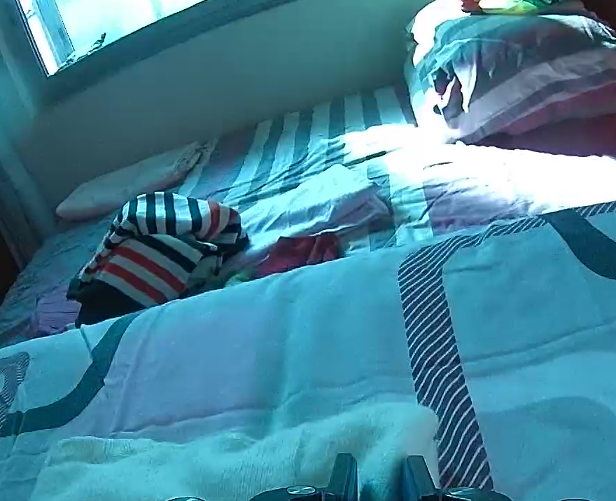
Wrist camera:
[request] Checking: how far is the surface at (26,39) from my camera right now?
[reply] The camera is 5.8ft from the surface at (26,39).
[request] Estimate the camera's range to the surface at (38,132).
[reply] I'd say 6.1ft.
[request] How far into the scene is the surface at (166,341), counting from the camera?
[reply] It's roughly 1.1ft from the lens.
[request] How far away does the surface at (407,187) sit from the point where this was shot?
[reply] I'd say 3.3ft.
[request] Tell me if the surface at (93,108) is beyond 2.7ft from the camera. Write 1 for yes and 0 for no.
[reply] 1
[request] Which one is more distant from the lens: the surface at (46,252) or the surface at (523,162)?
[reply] Probably the surface at (46,252).
